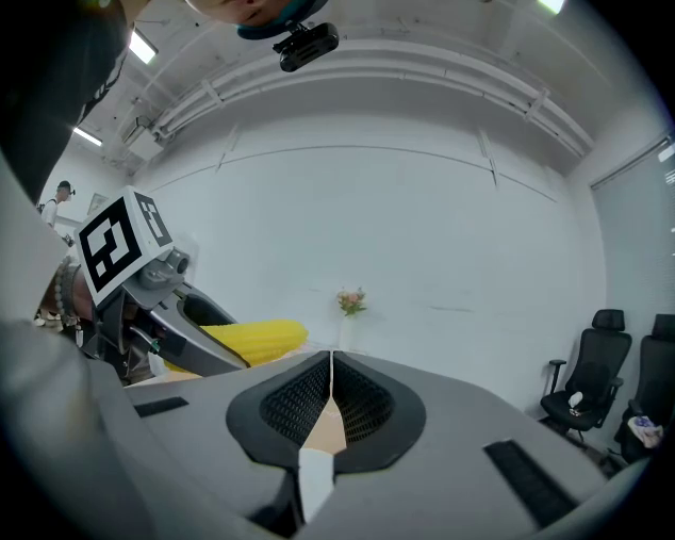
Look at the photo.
Q: Distance, the point at <362, 221> to the point at <380, 180> in millimeters? No need to be exact. Leave out the unit.
A: 305
Q: Is the point at <380, 180> in excess of 460 mm from the lens?
A: Yes
Q: Please tell me the depth of the point at <242, 199> as seen from the camera. Answer in millimeters. No need to be exact. Leave out the unit.
A: 1087
Q: More than 2000 mm between the camera and the point at <460, 170>?
A: No
Q: I'm checking: the point at <362, 221> further than 2000 mm from the camera?
A: No
Q: what's the real distance the point at <251, 182> to the point at <460, 170>
Answer in millimeters. No need to be exact. Leave out the unit.
A: 1542
Q: Where along the depth axis is the point at <251, 182>, counting from the camera in millimeters? No need to be exact. Leave out the unit.
A: 1093
